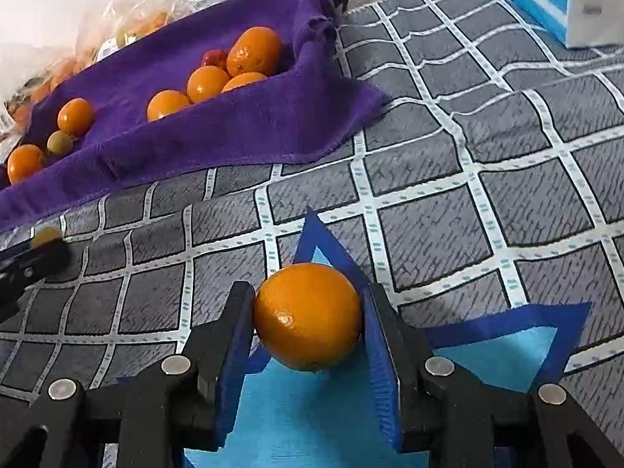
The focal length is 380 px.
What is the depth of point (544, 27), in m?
0.191
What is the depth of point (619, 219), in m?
0.103
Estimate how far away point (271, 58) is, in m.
0.233
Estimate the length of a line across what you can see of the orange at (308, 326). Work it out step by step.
Physical size ≈ 3.3 cm
Edges: (308, 262), (308, 371)
Size in the image = 371 - 262 = 109 px
